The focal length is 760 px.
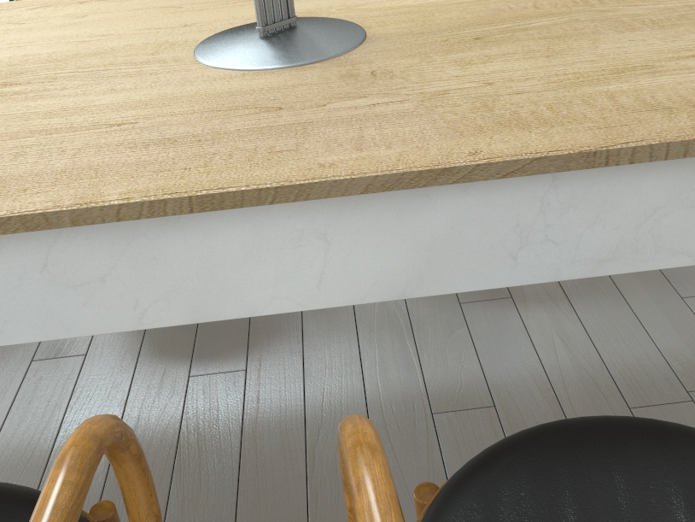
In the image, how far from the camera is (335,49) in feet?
3.51

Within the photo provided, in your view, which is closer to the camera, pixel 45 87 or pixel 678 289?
pixel 45 87

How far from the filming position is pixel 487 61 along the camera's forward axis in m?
0.99

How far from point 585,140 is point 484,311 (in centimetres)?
112

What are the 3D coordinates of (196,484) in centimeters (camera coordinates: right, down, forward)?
(-29, 43, 147)

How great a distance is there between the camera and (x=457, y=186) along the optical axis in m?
0.80

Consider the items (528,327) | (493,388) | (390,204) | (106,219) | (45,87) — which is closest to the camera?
(106,219)

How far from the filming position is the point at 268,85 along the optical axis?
982mm

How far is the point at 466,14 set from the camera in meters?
1.19

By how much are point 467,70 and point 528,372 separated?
88cm

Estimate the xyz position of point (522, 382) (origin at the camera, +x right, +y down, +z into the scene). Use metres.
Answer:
(0.37, 0.26, 1.63)

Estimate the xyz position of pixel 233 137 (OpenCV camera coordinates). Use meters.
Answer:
(-0.13, -0.14, 0.85)

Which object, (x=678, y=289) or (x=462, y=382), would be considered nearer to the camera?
(x=462, y=382)

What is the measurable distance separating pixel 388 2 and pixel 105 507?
0.91 m

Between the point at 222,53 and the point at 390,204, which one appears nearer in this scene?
the point at 390,204

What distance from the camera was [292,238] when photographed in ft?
2.70

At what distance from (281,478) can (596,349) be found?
75cm

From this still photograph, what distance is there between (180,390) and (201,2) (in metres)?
0.83

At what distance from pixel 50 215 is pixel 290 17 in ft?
1.82

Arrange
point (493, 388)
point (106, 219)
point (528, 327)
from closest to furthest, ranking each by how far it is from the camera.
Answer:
point (106, 219), point (493, 388), point (528, 327)

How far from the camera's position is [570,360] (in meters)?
1.67

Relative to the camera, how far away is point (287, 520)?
139 centimetres

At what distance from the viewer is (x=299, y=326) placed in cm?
186
